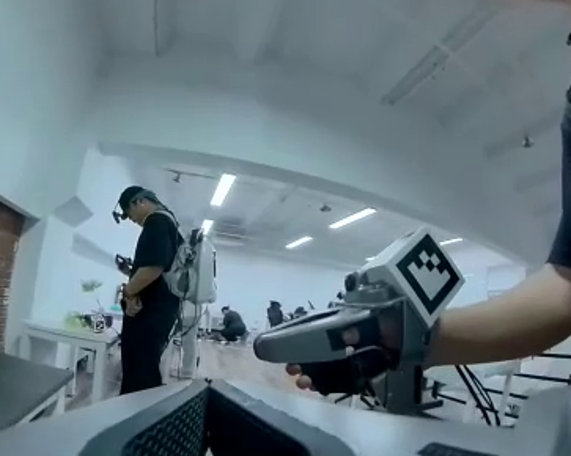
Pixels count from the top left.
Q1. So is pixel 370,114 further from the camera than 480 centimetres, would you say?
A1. No.

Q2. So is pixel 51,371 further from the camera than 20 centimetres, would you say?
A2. Yes.

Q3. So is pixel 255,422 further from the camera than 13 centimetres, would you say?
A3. No.

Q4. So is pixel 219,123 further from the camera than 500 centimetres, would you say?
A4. No.

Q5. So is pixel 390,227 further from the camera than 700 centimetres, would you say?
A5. No.

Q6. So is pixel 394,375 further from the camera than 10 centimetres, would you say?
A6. Yes.

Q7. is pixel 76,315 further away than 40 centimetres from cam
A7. Yes.

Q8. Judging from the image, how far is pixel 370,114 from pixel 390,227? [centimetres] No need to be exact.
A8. 309

